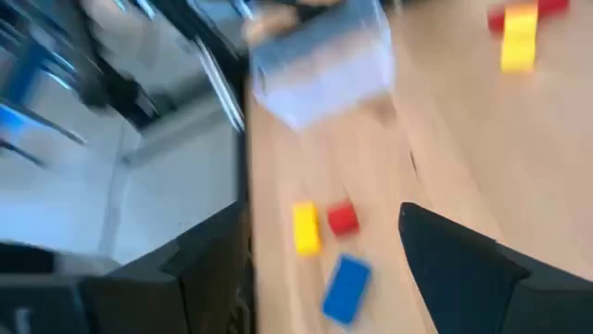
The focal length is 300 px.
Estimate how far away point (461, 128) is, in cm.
33.5
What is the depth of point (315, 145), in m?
0.42
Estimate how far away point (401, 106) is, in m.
0.38
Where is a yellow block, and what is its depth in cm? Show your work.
Location: (308, 241)
Edge pixels: (302, 202), (309, 254)
Size in the image = √((309 - 302)² + (254 - 202)²) = 52 px
Physical size ≈ 6.4 cm
Distance from the camera = focal length · physical size / size in the image = 300 · 6.4 / 52 = 36.9 cm
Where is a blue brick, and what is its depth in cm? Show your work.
Location: (346, 289)
Edge pixels: (331, 284), (362, 296)
Size in the image = √((362 - 331)² + (296 - 284)²) = 33 px
Physical size ≈ 3.3 cm
Distance from the camera = focal length · physical size / size in the image = 300 · 3.3 / 33 = 30.0 cm
